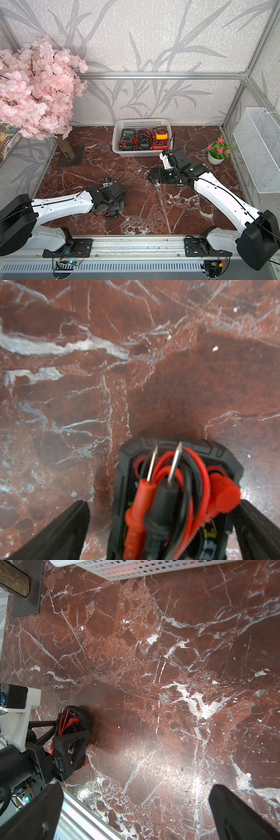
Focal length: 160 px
**Measure how far the multimeter at pixel (170, 494) is from the gripper's fingertips. In metres, please. Just the number.**
0.049

